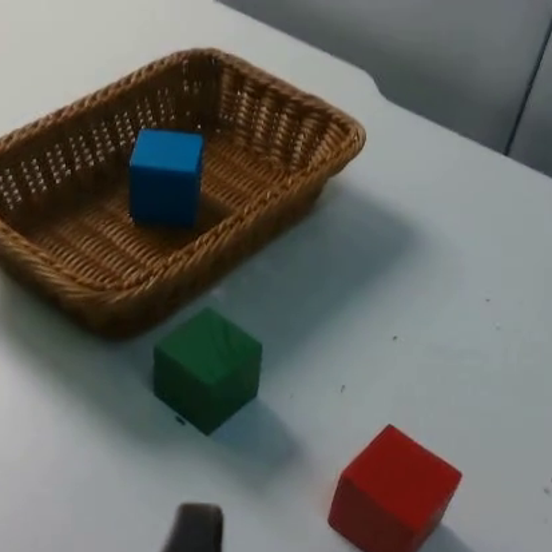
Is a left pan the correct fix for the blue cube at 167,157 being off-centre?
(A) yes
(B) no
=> (A) yes
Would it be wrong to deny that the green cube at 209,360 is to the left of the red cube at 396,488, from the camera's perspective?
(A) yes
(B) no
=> (A) yes
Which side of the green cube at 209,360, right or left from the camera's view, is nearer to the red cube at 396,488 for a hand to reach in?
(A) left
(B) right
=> (B) right
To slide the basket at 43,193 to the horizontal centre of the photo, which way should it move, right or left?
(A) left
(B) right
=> (B) right
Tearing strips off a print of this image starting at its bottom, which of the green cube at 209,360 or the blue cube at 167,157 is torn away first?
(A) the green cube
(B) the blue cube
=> (A) the green cube
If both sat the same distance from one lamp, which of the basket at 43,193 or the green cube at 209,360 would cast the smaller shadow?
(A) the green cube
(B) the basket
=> (A) the green cube
